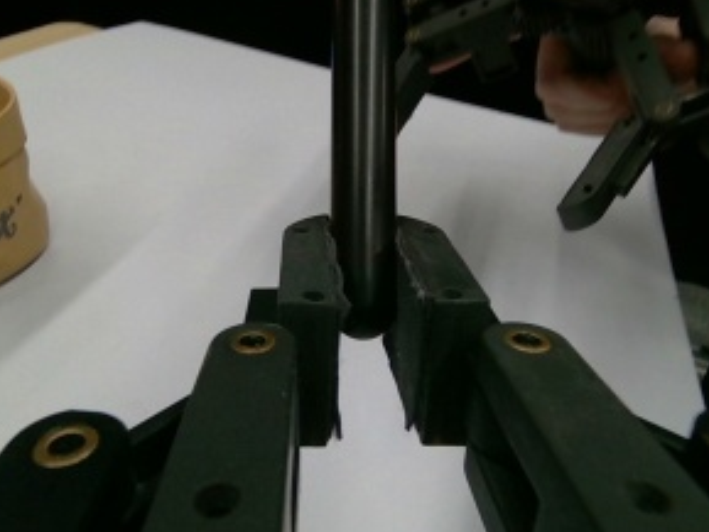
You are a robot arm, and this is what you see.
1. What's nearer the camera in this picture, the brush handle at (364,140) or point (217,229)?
The brush handle at (364,140) is the nearer one.
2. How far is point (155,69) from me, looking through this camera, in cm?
It's 44.4 cm away.
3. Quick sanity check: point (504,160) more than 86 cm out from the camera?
No.
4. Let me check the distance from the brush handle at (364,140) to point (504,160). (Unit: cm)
roughly 35.2 cm
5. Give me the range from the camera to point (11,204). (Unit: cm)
Estimated at 21.6 cm.
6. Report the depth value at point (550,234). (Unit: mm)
Roughly 346 mm.
